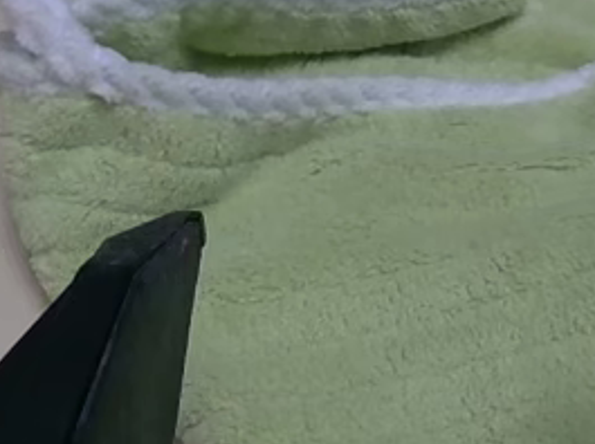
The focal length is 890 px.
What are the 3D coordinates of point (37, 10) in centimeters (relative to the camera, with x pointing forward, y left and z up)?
(20.2, 5.9, 4.8)

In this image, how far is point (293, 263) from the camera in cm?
21.3

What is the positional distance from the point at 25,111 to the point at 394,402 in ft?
0.345

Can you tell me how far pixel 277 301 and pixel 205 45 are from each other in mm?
81

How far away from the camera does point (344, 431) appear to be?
0.184 meters

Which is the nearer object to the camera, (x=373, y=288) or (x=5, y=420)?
(x=5, y=420)

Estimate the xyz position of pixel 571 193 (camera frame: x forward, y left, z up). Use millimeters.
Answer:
(227, -71, 7)

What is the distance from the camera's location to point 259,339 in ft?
0.652

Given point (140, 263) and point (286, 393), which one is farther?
point (286, 393)

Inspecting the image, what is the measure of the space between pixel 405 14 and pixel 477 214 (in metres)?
0.065

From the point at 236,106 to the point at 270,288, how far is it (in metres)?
0.044

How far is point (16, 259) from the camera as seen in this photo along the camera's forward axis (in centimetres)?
22.5

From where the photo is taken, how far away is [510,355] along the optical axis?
0.194m

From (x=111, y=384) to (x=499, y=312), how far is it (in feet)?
0.432

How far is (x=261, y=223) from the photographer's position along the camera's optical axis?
0.721ft

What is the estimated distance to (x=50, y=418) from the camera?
81mm

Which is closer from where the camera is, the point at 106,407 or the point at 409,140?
the point at 106,407

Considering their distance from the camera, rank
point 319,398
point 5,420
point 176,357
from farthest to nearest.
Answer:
point 319,398 → point 176,357 → point 5,420

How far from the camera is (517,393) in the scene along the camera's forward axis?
187 millimetres

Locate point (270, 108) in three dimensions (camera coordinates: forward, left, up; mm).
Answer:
(217, 6, 28)

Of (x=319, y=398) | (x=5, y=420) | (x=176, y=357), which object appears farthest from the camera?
(x=319, y=398)

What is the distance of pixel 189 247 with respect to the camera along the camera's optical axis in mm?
119

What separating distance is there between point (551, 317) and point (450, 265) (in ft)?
0.088
